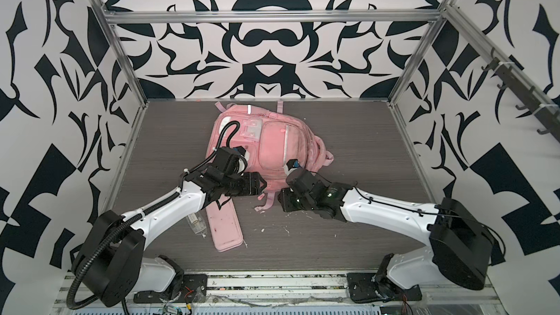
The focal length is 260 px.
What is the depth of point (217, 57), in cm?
112.1
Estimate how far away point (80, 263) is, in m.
0.434
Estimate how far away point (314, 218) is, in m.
0.892
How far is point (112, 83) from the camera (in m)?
1.047
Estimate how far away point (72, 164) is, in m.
0.822
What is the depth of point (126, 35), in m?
1.033
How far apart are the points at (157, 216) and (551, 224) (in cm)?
87.0
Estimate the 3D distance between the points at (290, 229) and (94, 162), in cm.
71.1
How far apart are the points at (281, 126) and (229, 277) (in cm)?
56.0
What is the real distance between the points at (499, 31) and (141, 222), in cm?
102.8
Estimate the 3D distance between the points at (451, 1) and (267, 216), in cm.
96.6
